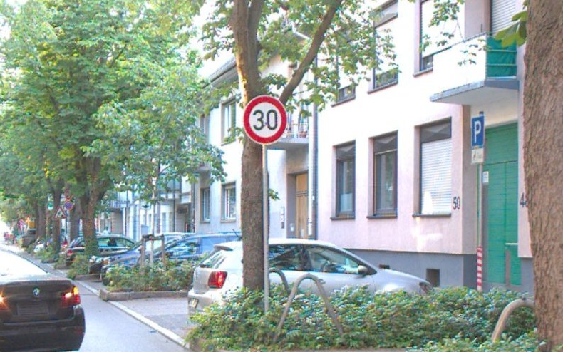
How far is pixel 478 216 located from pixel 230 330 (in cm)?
1039

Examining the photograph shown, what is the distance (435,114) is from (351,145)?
20.0ft

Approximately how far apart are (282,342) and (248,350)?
46 centimetres

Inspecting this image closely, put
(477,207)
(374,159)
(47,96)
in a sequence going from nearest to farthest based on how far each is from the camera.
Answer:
1. (477,207)
2. (374,159)
3. (47,96)

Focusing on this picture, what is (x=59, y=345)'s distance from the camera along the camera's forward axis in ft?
39.8

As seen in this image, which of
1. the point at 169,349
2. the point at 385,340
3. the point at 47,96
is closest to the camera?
the point at 385,340

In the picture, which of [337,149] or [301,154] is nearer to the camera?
[337,149]

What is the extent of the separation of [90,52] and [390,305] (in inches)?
991

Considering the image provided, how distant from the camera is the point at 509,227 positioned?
2246 centimetres

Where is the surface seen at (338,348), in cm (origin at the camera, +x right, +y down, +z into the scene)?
(69, 203, 1433)

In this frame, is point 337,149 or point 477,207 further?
point 337,149

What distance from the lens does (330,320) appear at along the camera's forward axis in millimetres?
14820

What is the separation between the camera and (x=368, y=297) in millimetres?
16439

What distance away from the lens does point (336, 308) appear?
15009mm

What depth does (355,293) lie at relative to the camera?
1617 cm

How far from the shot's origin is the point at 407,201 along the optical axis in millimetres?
26948

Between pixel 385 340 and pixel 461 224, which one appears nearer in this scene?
pixel 385 340

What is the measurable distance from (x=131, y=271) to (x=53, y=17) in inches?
457

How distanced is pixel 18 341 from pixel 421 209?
15.9 m

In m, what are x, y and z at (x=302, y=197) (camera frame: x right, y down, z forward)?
(0.65, 0.65, 37.41)

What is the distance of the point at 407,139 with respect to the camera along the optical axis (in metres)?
27.0

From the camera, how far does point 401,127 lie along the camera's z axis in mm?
27369

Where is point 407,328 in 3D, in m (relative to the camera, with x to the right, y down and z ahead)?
(1.60, 1.86, 14.93)
